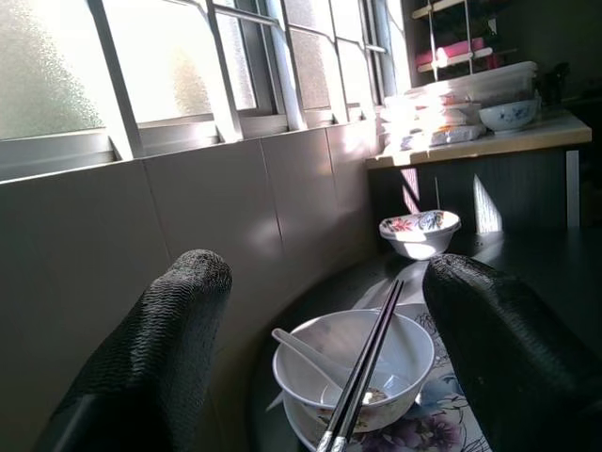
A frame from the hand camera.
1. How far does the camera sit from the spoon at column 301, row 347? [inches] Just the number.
13.3
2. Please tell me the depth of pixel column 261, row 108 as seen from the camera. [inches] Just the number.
27.7
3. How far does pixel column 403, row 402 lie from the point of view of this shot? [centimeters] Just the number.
26.6
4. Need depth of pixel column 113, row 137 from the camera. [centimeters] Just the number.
41.7
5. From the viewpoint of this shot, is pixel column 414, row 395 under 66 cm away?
Yes
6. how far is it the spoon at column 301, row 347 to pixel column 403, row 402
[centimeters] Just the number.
10.3
